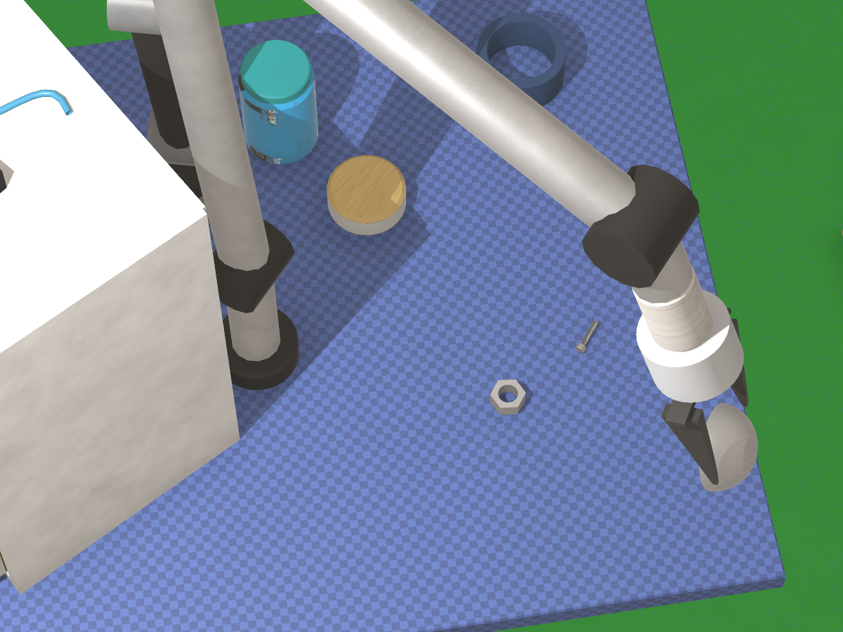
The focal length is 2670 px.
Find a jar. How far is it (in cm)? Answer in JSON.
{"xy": [278, 102], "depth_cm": 280.6}
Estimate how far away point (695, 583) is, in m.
2.687
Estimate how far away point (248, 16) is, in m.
3.877
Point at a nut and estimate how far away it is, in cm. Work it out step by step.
Location: (507, 387)
Opposite edges: (506, 380), (508, 414)
Apparent span = sqrt((508 - 506)**2 + (414 - 380)**2) = 34 px
True span ~ 3.6 cm
Distance = focal length * true span / apparent span = 2670 * 3.6 / 34 = 282.7 cm
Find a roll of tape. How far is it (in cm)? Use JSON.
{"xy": [533, 38], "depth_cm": 297.1}
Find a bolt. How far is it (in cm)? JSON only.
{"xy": [586, 337], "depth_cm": 281.0}
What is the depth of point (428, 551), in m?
2.704
